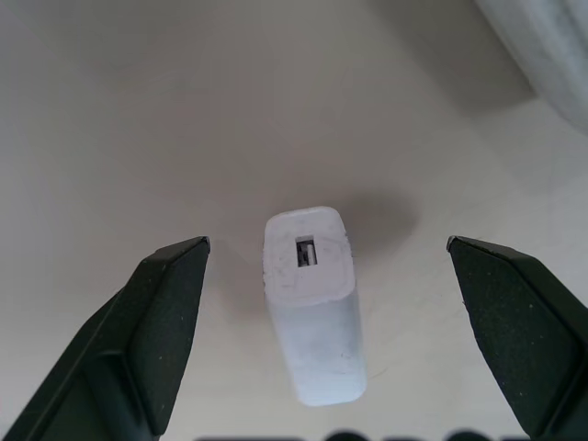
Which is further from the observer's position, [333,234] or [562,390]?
[333,234]

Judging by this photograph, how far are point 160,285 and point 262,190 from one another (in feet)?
0.15

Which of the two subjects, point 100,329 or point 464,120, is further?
point 464,120

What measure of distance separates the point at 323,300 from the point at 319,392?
0.116 feet

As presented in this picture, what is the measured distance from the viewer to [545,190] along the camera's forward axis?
0.11 m

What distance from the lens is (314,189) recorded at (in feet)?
0.36

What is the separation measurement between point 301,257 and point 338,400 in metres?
0.05

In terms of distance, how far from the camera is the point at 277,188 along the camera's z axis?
0.11 metres

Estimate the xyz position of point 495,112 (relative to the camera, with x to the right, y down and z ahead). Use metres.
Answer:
(0.054, -0.029, 0.096)

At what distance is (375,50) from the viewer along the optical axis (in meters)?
0.09

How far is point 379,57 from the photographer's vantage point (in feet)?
0.29

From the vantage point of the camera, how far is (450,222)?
0.12m

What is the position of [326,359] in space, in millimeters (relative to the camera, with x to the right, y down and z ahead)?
(9, 37, 98)

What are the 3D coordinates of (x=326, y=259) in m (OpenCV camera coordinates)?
(0.008, 0.010, 0.093)

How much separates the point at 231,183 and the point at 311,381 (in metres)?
0.06

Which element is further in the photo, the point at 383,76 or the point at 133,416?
the point at 383,76

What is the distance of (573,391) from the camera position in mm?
61

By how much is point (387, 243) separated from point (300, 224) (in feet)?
0.12

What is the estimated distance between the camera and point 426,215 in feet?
0.38

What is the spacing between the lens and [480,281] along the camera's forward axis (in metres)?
0.09

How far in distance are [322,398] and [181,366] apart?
47 millimetres
